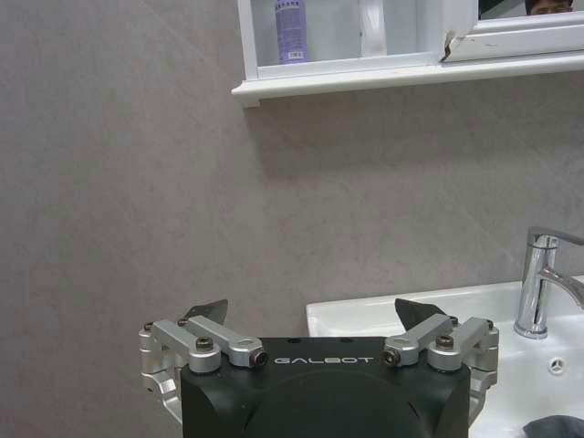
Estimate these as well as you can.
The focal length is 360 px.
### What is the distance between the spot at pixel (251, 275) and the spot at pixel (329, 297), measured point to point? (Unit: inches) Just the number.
6.1

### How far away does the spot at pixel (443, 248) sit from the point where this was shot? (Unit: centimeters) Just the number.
67.4

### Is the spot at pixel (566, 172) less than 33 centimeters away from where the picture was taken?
No.

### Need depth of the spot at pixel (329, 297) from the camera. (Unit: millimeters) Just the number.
686

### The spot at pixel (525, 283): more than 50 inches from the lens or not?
No.

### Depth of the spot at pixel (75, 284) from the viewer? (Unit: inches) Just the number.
26.2

